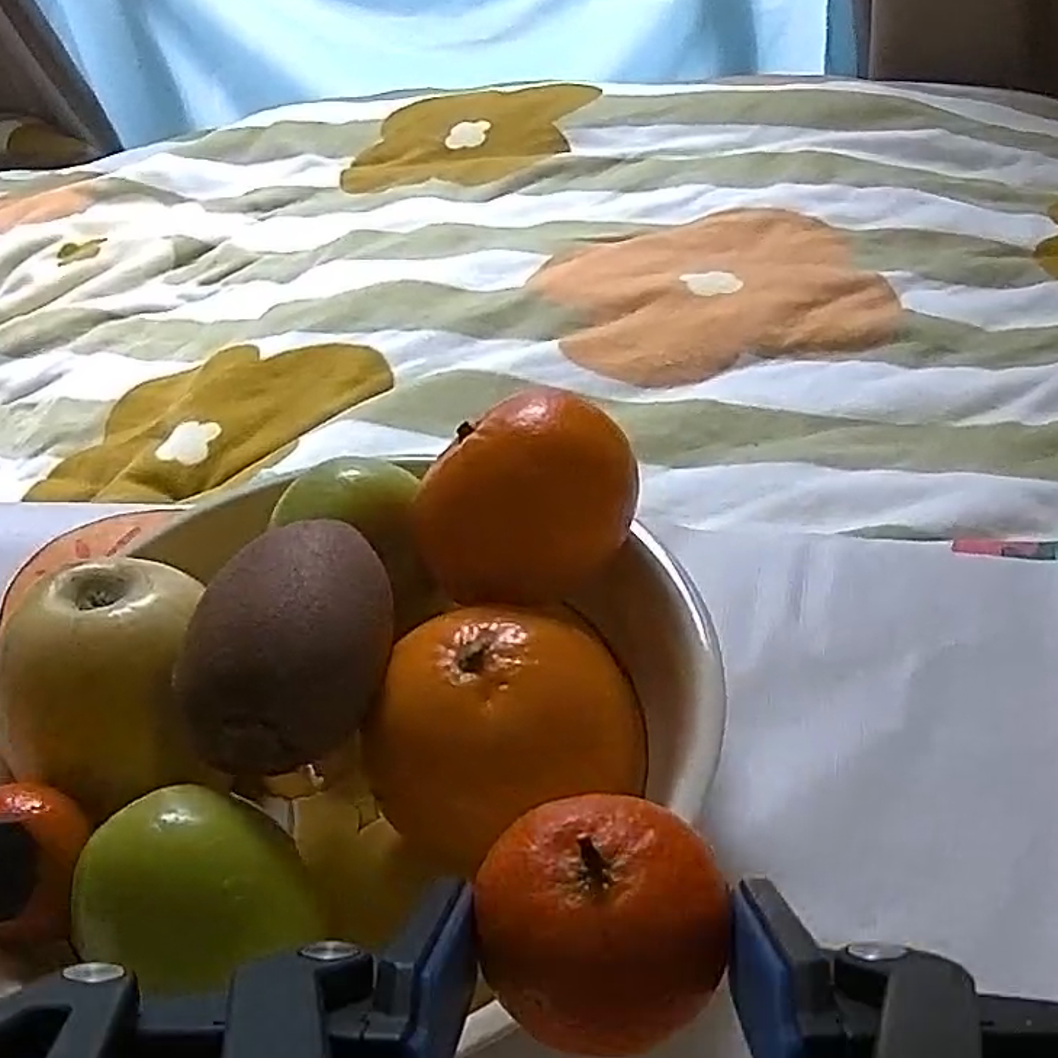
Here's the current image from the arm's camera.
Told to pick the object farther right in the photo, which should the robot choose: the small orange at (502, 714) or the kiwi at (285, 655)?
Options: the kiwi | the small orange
the small orange
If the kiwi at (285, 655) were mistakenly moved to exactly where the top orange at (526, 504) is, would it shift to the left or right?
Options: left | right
right
